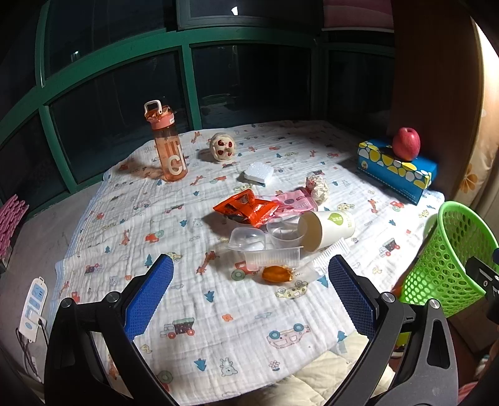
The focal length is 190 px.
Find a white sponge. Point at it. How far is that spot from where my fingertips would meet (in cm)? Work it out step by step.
Where the fingertips would meet: pixel (250, 252), depth ≈ 13.1 cm
White sponge: pixel (259, 172), depth ≈ 47.4 cm
Forward = object depth − fingertip depth = 47.4 − 13.1 = 34.3 cm
Right of the fingertips ≈ 2.0 cm
Down from the fingertips ≈ -10.7 cm
Straight-line distance = √(forward² + right² + down²) = √(34.3² + 2.0² + (-10.7)²) = 36.0 cm
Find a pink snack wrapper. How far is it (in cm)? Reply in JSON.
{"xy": [295, 202], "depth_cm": 37.0}
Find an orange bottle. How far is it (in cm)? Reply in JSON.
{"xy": [162, 119], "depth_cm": 41.0}
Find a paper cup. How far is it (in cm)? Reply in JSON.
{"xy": [323, 229], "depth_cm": 25.9}
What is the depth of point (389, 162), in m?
0.385
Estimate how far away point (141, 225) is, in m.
0.386
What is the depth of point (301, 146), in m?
0.645
